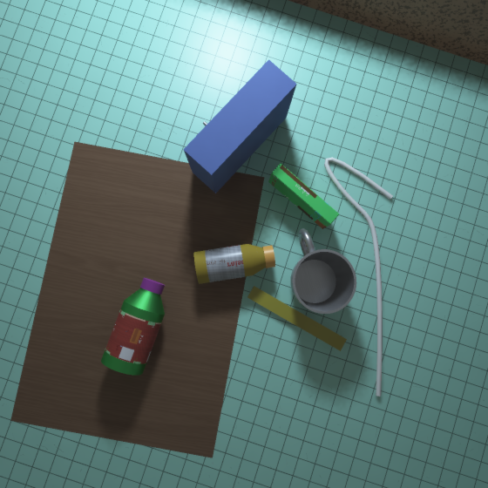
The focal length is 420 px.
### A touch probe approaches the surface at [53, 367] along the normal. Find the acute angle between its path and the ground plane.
90°

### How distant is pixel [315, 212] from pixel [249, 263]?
0.11 m

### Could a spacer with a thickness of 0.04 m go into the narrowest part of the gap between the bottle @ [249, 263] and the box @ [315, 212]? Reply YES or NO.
YES

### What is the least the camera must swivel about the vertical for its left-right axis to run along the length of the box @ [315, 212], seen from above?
41°

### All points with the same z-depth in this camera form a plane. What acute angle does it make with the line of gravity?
85°

